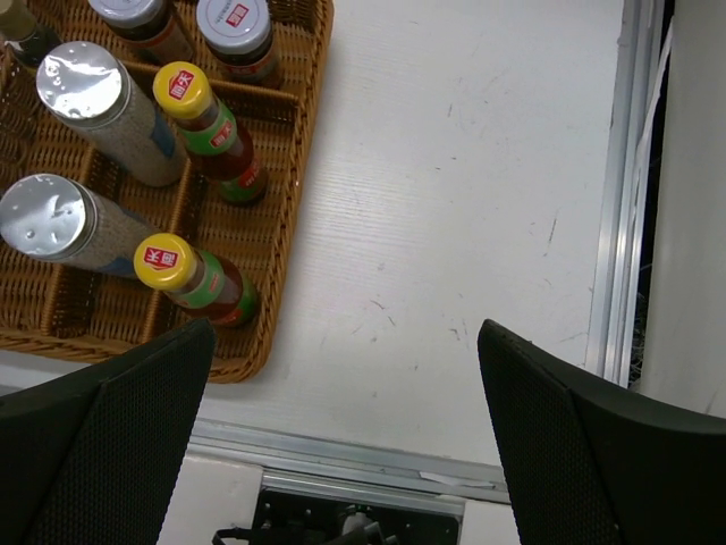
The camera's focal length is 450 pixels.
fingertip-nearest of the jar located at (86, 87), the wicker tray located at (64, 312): the jar
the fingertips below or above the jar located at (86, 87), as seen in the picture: below
